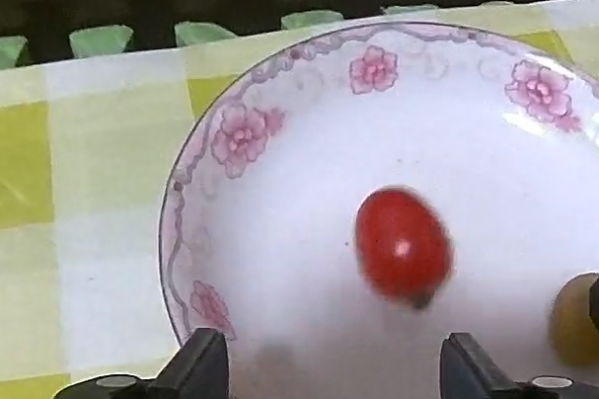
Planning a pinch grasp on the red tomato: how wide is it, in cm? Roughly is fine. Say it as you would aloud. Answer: Three centimetres
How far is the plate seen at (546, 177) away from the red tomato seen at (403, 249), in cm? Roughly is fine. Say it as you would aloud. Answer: Eight centimetres
